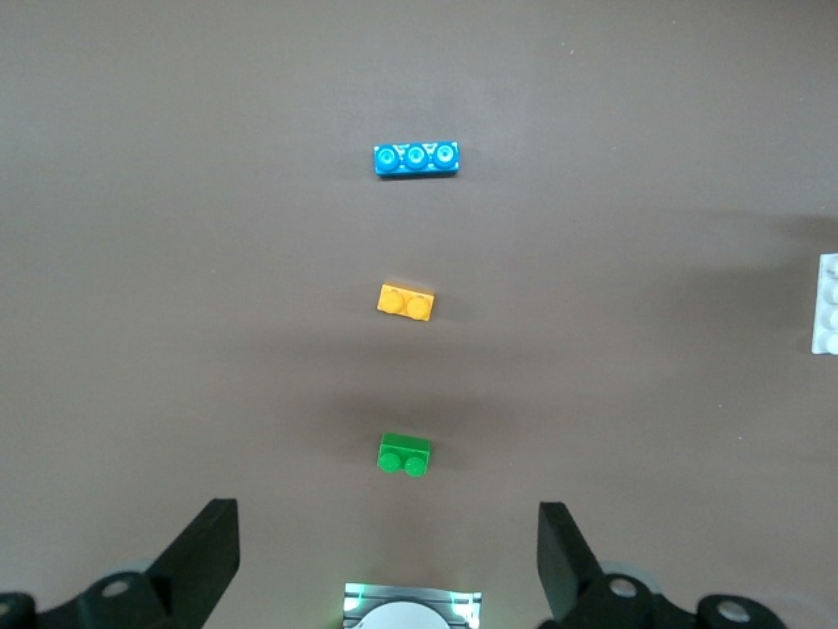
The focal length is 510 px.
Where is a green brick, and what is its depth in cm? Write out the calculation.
Location: (406, 452)
Edges: (379, 451), (428, 459)
Apparent size = sqrt((428 - 379)**2 + (459 - 451)**2) = 50 px
Real size ~ 6.2 cm
Distance = focal length * real size / apparent size = 510 * 6.2 / 50 = 63.2 cm
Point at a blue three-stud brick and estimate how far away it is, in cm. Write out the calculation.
Location: (420, 157)
Edges: (373, 162), (458, 156)
Apparent size = sqrt((458 - 373)**2 + (162 - 156)**2) = 85 px
Real size ~ 9.4 cm
Distance = focal length * real size / apparent size = 510 * 9.4 / 85 = 56.4 cm
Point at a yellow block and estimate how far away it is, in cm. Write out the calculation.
Location: (397, 300)
Edges: (379, 296), (431, 308)
Apparent size = sqrt((431 - 379)**2 + (308 - 296)**2) = 53 px
Real size ~ 6.3 cm
Distance = focal length * real size / apparent size = 510 * 6.3 / 53 = 60.6 cm
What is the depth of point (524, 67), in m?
0.576
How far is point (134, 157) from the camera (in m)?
0.602
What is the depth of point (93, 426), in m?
0.675
